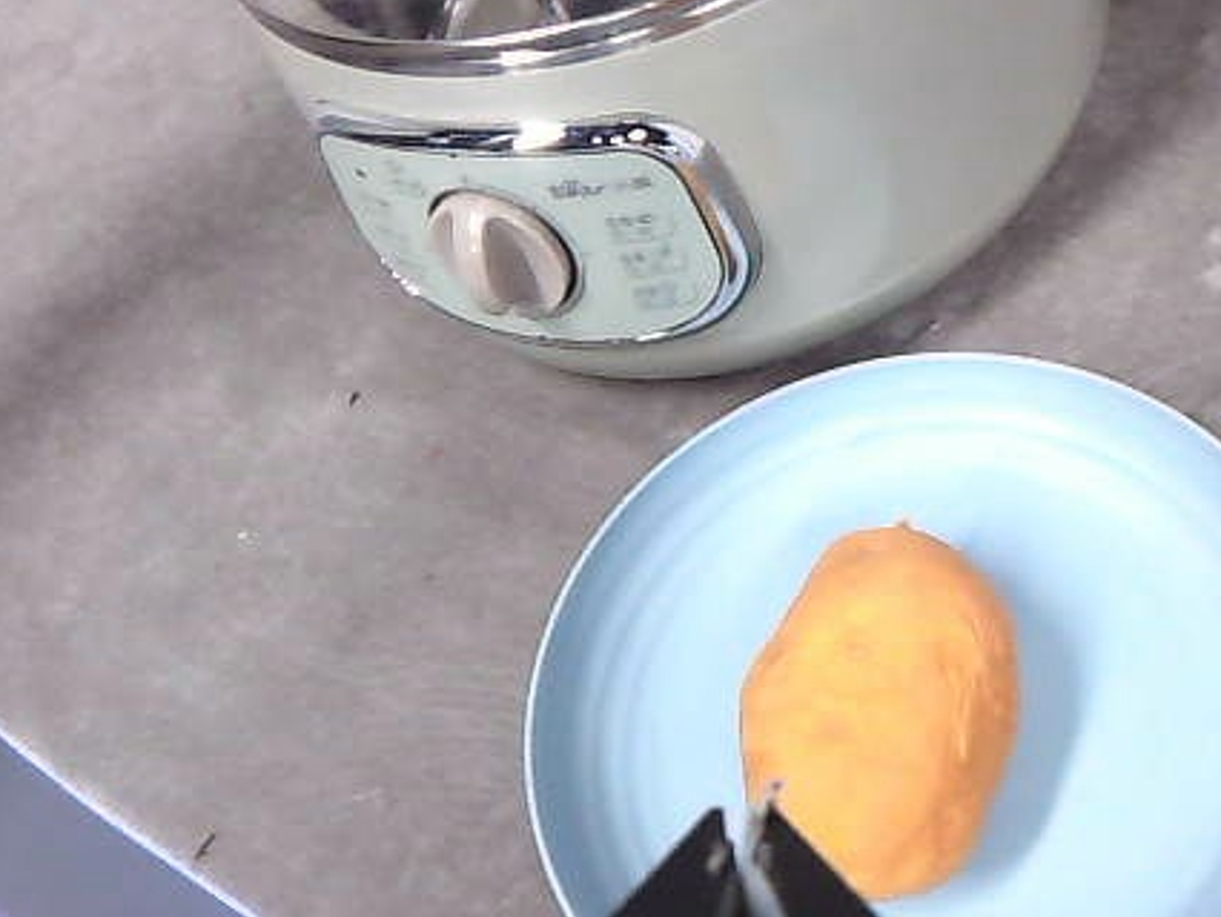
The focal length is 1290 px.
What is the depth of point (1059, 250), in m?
0.404
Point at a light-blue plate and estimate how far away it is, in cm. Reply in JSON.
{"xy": [1179, 683], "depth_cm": 32.3}
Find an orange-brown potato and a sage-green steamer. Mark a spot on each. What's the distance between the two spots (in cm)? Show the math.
Orange-brown potato: at (887, 706), depth ~ 28.6 cm
Sage-green steamer: at (666, 127), depth ~ 31.0 cm
Gap across the image ~ 14.6 cm
Depth gap = 31.0 - 28.6 = 2.4 cm
Total distance = sqrt(gap across the image**2 + depth gap**2) = sqrt(14.6**2 + 2.4**2) = 14.8 cm
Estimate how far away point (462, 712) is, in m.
0.382
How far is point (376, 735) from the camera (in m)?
0.386
